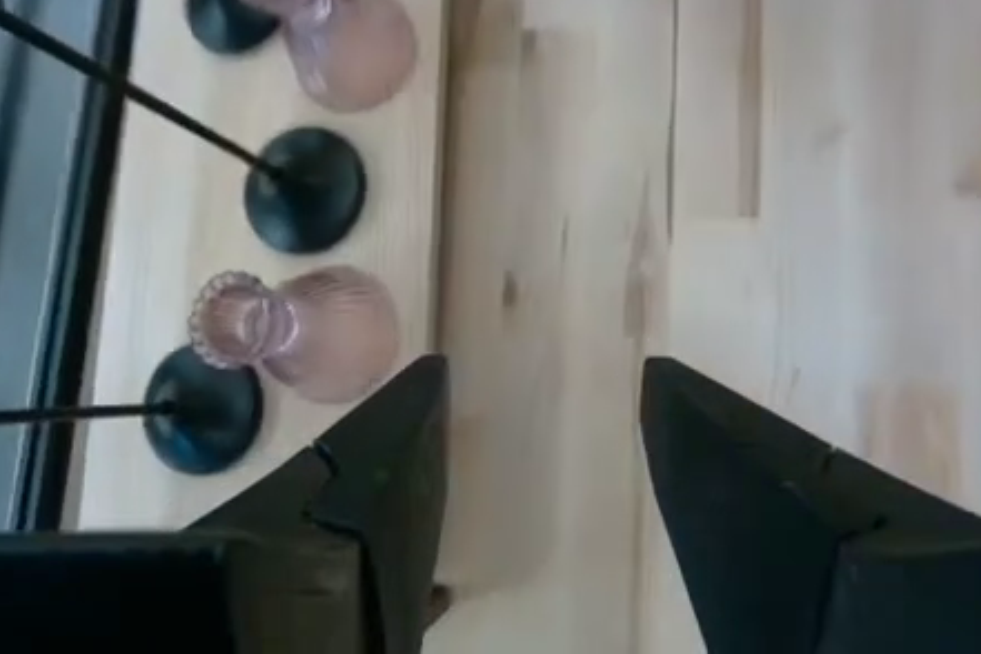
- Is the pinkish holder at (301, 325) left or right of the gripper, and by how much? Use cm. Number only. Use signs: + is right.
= -9.2
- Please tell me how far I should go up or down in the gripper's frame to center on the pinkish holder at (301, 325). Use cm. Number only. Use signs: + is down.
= 8.2
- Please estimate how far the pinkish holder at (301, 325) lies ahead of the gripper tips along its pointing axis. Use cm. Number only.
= 19.6
